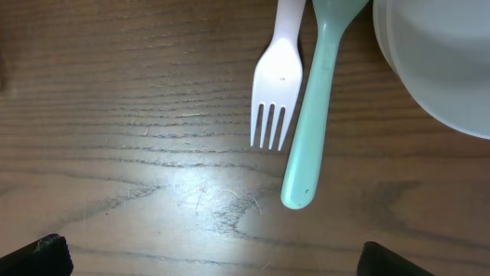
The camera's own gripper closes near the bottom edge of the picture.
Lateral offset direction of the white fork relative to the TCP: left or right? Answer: right
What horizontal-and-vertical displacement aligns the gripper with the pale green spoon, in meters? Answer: 0.062 to the right; 0.077 up
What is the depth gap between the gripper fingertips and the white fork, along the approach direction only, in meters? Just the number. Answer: 0.091
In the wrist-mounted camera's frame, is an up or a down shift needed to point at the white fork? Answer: up
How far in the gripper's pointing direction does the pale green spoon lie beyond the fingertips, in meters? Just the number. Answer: 0.091
